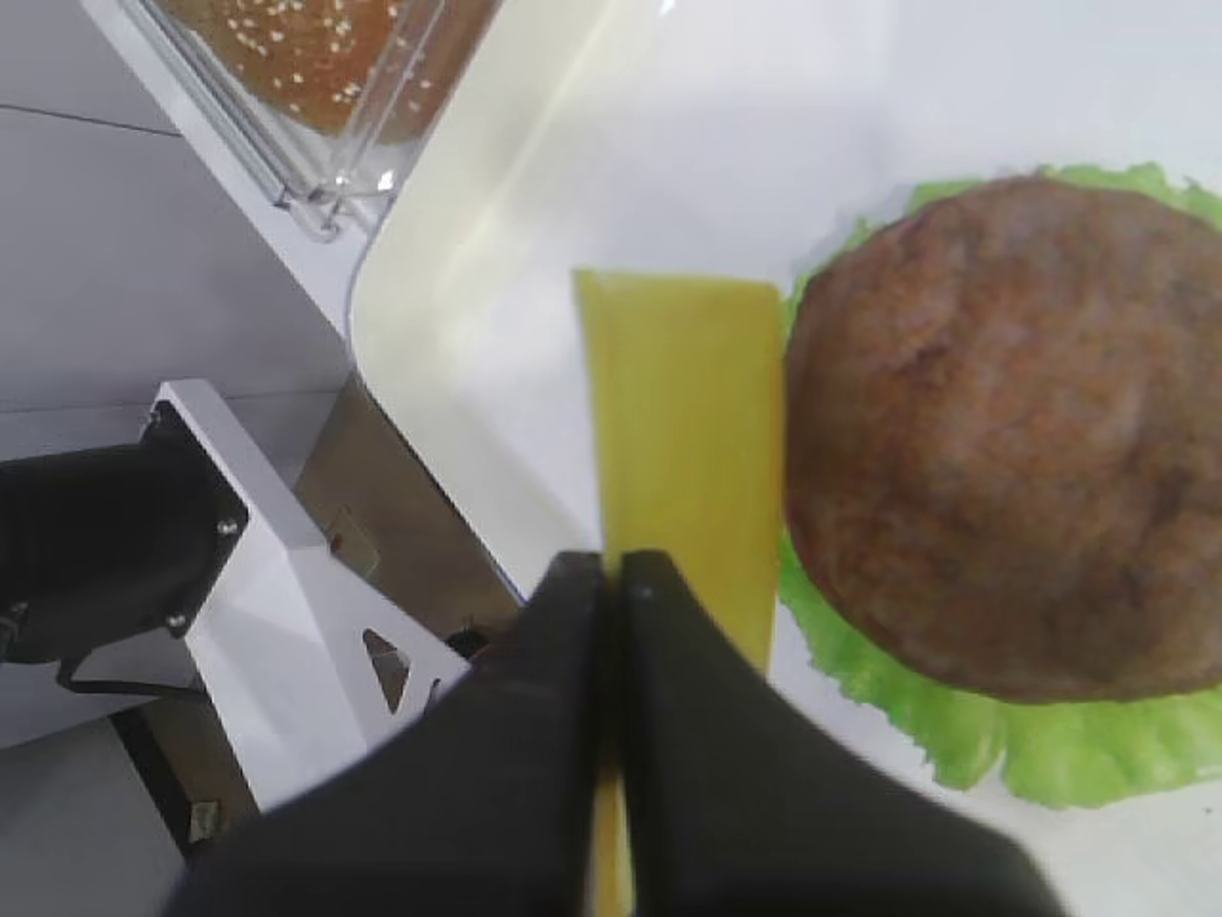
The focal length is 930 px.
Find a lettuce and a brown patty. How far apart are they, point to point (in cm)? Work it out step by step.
Lettuce: pixel (1100, 753), depth ≈ 17.4 cm
Brown patty: pixel (1003, 367), depth ≈ 15.9 cm
Gap across the image ≈ 7.4 cm
Depth gap = 17.4 - 15.9 = 1.5 cm
Distance = √(gap across the image² + depth gap²) = √(7.4² + 1.5²) = 7.6 cm
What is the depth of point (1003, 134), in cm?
19.5
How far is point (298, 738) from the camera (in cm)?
51.1
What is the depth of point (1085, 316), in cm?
15.0
